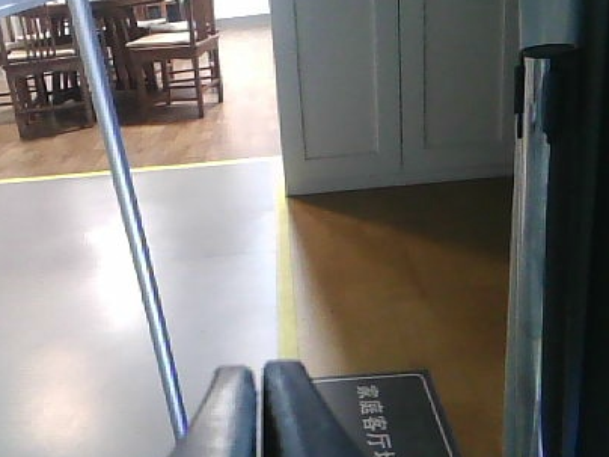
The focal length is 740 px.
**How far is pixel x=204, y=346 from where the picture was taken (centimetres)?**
about 202cm

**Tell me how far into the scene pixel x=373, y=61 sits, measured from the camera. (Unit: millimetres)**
about 2771mm

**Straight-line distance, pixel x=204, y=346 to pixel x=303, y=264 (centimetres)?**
about 53cm

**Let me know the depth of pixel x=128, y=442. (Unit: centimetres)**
about 163cm

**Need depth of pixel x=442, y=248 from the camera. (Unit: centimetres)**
about 243cm

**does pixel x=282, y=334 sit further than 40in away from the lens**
yes

